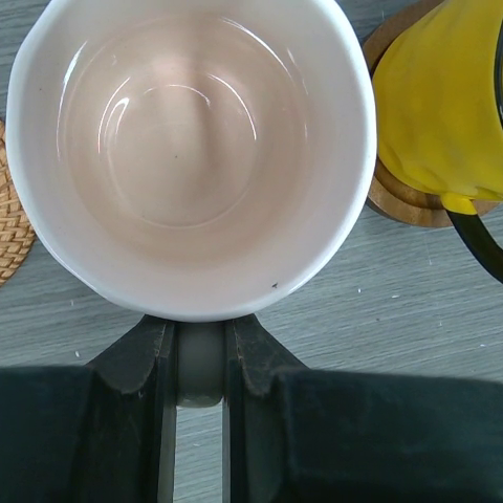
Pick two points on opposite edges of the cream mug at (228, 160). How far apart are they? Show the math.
Actual span ≈ 8.5 cm
Edge pixels: (8, 160), (374, 160)
Span in pixels = 374 - 8 = 366 px
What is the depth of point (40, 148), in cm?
9.7
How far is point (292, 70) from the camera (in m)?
0.11
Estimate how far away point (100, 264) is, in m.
0.10
